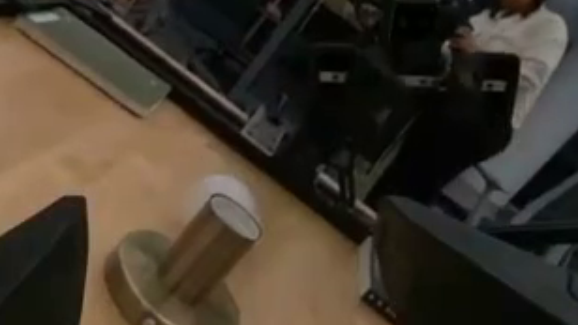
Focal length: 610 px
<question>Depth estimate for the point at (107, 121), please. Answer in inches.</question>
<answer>Roughly 22.0 in</answer>
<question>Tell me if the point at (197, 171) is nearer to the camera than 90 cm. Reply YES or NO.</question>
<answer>YES</answer>
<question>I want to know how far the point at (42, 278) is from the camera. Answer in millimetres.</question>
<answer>Roughly 75 mm</answer>
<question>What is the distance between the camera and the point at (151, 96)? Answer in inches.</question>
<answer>Roughly 26.3 in</answer>
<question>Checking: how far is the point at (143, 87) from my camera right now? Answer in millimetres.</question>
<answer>Roughly 676 mm</answer>
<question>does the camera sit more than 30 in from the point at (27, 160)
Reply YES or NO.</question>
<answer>NO</answer>
